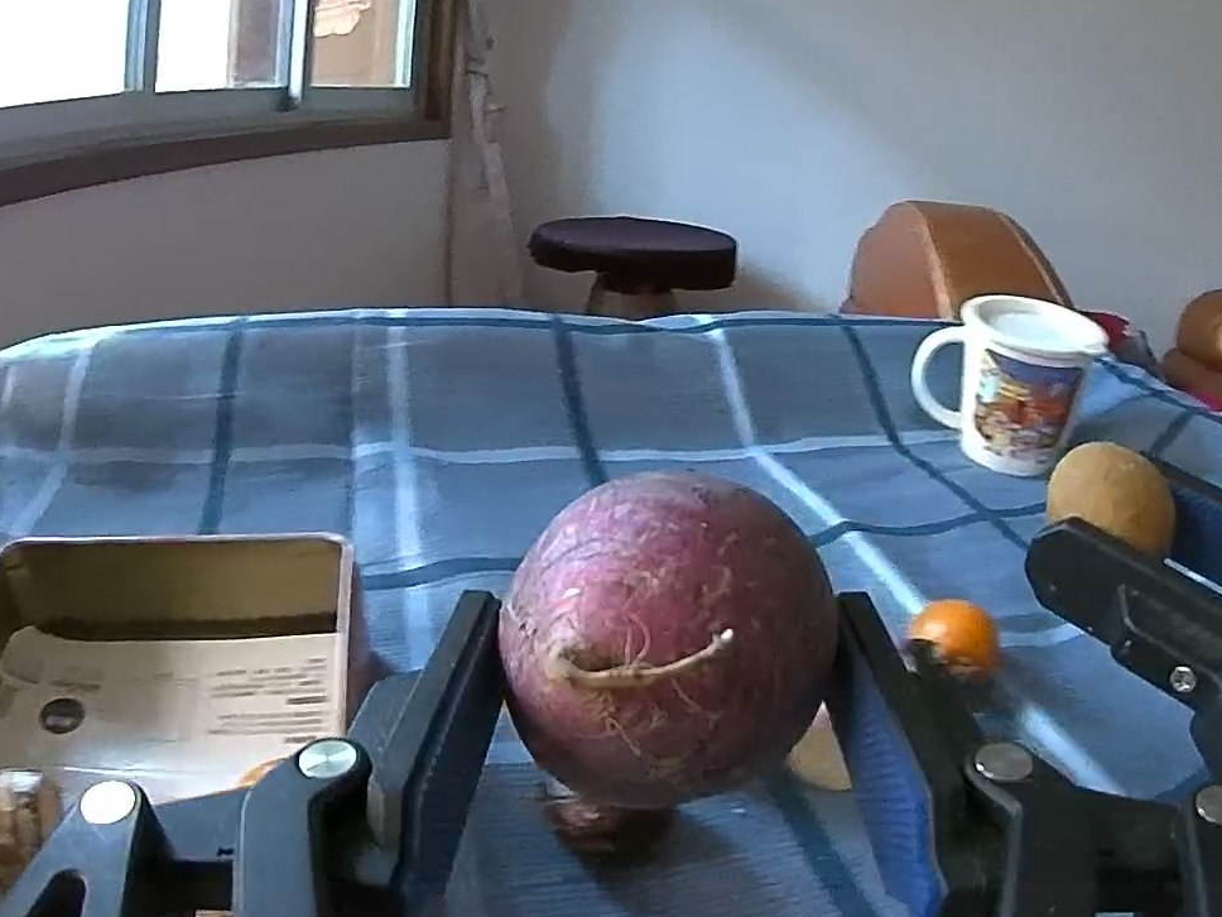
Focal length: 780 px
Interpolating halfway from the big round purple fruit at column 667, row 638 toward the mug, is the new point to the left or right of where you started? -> right
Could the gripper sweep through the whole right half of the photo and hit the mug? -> yes
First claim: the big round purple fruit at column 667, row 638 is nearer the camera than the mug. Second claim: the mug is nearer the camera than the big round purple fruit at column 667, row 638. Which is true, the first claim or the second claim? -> the first claim
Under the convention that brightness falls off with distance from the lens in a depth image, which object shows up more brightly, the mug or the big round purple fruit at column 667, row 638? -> the big round purple fruit
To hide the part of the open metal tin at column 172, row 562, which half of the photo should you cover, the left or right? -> left
